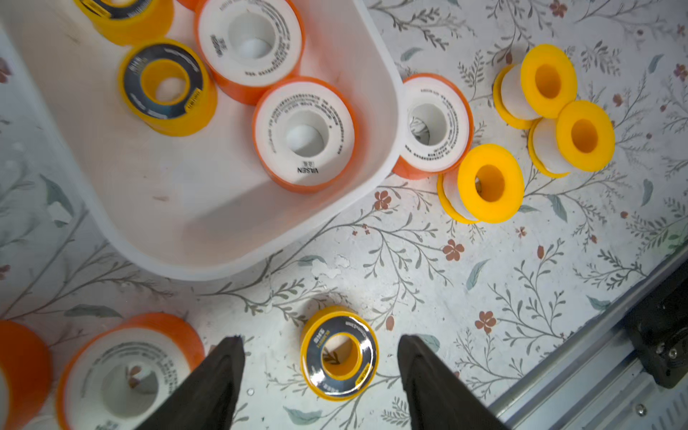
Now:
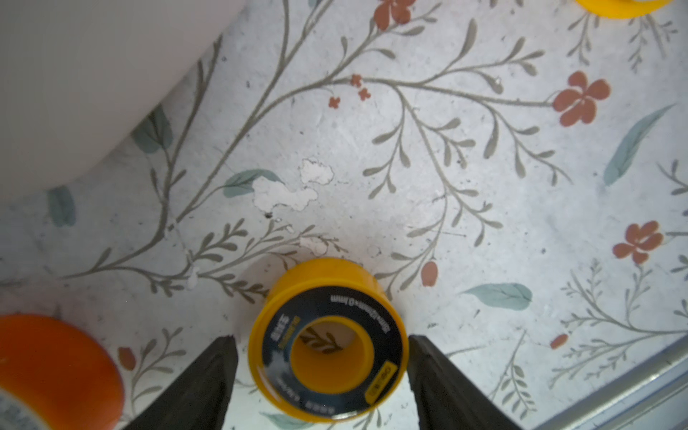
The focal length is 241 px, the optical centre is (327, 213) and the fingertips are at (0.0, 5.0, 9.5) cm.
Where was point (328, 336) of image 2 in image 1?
[334, 354]
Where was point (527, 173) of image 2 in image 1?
[434, 278]
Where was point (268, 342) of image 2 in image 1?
[311, 343]
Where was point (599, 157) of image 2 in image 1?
[463, 276]
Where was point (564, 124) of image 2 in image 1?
[447, 259]
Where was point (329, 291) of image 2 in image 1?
[345, 319]
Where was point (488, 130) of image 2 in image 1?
[417, 256]
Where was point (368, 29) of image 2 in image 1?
[371, 208]
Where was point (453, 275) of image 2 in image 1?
[401, 325]
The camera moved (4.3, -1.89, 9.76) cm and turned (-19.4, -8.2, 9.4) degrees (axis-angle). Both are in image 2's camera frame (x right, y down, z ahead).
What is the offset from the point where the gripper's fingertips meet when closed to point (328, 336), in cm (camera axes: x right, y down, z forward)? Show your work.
Same point in image 1: (334, 354)
Lens distortion: small
With the camera's turn undone = (334, 354) rotated by (19.4, 8.2, -9.4) degrees = (381, 256)
Shift in y = 256 - 336 = -80 px
Pixels from centre = 256 - 213 = 43 px
Depth = (focal length × move down - pixels from centre × move ahead) / shift = (241 × (-1.89) - 43 × 9.76) / (-80) = (-455.49 - 419.68) / (-80) = -875.17 / (-80) = 10.9 cm
Right of the camera ≈ 0.1 cm
Down from the camera ≈ 5.2 cm
From the fingertips = (right, down, depth) - fingertips = (0.1, 5.2, 10.9) - (0.0, 5.0, 9.5) = (0.1, 0.2, 1.4) cm
Between the fingers? maybe
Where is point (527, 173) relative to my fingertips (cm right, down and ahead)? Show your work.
Same point in image 1: (434, 278)
Lens distortion: small
With the camera's turn undone = (434, 278) rotated by (19.4, 8.2, -9.4) degrees = (479, 175)
Shift in x = 479 - 527 = -48 px
Pixels from centre = 479 - 327 = 152 px
Depth = (focal length × move right - pixels from centre × move ahead) / shift = (241 × 4.3 - 152 × 9.76) / (-48) = (1036.3 - 1483.52) / (-48) = -447.22 / (-48) = 9.3 cm
Right of the camera = (x - centre x) × depth / focal length = (527 - 327) × 9.3 / 241 = 7.7 cm
Down from the camera = (y - centre y) × depth / focal length = (173 - 213) × 9.3 / 241 = -1.5 cm
From the fingertips = (right, down, depth) - fingertips = (7.7, -1.5, 9.3) - (0.0, 5.0, 9.5) = (7.7, -6.5, -0.2) cm
Between the fingers? no
